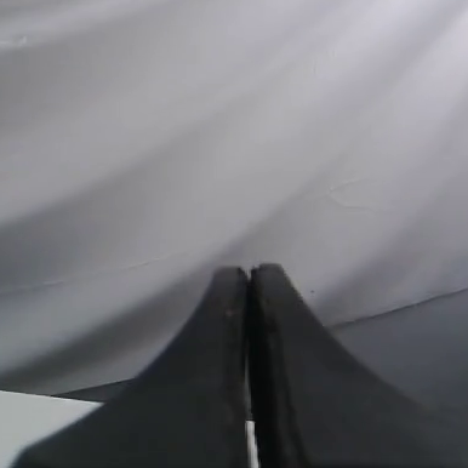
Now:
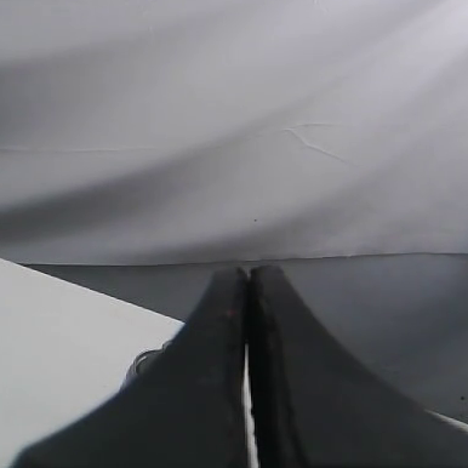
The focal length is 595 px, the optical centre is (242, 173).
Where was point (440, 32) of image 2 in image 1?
[446, 64]
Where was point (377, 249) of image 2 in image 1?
[442, 289]
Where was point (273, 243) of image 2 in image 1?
[334, 307]
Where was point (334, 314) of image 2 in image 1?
[415, 363]
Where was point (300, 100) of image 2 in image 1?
[324, 164]
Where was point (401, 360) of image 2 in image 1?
out of view
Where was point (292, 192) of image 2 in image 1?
[340, 253]
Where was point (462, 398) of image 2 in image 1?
out of view
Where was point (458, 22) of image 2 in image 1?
[462, 50]
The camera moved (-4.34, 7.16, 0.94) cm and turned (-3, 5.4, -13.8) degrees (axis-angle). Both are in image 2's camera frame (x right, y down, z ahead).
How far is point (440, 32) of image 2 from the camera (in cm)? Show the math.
Match in image 1: (446, 64)
Lens distortion: small
Corrected for the turn = (446, 64) rotated by (3, -5.4, 13.8) degrees = (410, 80)
Parallax in y = 80 - 32 = 48 px
Pixels from centre = 80 - 173 = -93 px
Depth = (focal length * move down - pixels from centre * move ahead) / parallax = (595 * 7.16 - (-93) * 0.94) / 48 = (4260.2 - (-87.42)) / 48 = 4347.62 / 48 = 90.6 cm
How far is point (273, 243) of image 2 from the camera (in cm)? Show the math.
Match in image 1: (334, 307)
Lens distortion: small
Corrected for the turn = (334, 307) rotated by (3, -5.4, 13.8) degrees = (247, 285)
Parallax in y = 285 - 243 = 42 px
Pixels from centre = 285 - 173 = 112 px
Depth = (focal length * move down - pixels from centre * move ahead) / parallax = (595 * 7.16 - 112 * 0.94) / 42 = (4260.2 - 105.28) / 42 = 4154.92 / 42 = 98.9 cm
